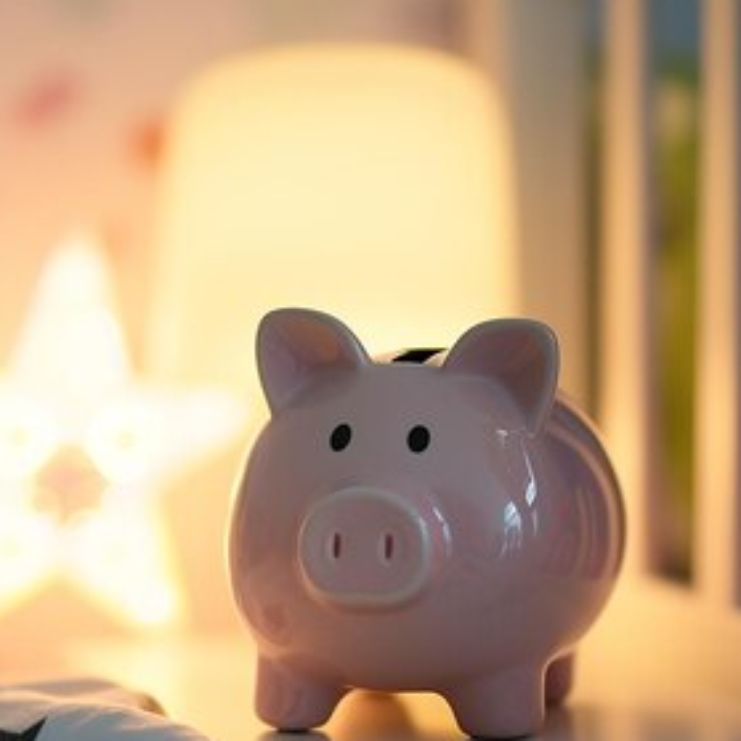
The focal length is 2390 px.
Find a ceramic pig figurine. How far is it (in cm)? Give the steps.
Pixel: (420, 527)
Edge pixels: (335, 320), (474, 734)
Size in the image = sqrt((474 - 335)^2 + (734 - 320)^2) = 437 px
Actual size ≈ 15.1 cm
Distance from the camera = focal length * actual size / size in the image = 2390 * 15.1 / 437 = 82.6 cm
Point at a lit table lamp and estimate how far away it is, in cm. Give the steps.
Pixel: (322, 227)
Edge pixels: (168, 508), (434, 51)
Size in the image = sqrt((434 - 168)^2 + (508 - 51)^2) = 529 px
Actual size ≈ 25.1 cm
Distance from the camera = focal length * actual size / size in the image = 2390 * 25.1 / 529 = 113.4 cm
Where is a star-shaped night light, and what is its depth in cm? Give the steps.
Pixel: (59, 460)
Edge pixels: (49, 582), (81, 237)
Size in the image = sqrt((81 - 49)^2 + (582 - 237)^2) = 346 px
Actual size ≈ 17.4 cm
Distance from the camera = focal length * actual size / size in the image = 2390 * 17.4 / 346 = 120.2 cm
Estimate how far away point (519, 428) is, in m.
0.827
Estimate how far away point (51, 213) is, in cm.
133.9
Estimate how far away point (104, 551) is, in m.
1.194
